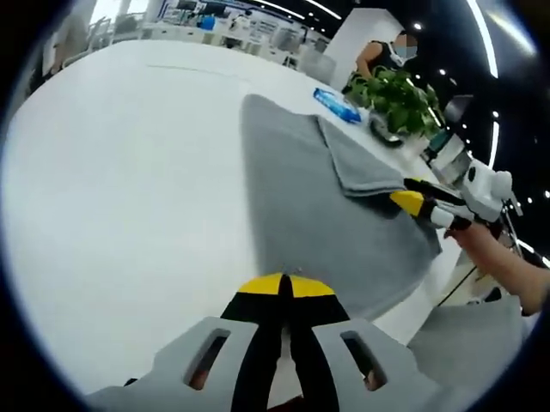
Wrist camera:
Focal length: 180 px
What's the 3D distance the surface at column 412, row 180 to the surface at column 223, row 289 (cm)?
Roughly 29 cm

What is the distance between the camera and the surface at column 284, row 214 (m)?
Roughly 0.16 m

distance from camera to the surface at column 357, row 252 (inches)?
Roughly 6 in

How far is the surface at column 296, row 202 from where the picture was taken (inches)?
Roughly 7 in

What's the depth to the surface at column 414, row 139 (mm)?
Roughly 517 mm

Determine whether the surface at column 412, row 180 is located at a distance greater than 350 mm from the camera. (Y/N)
N

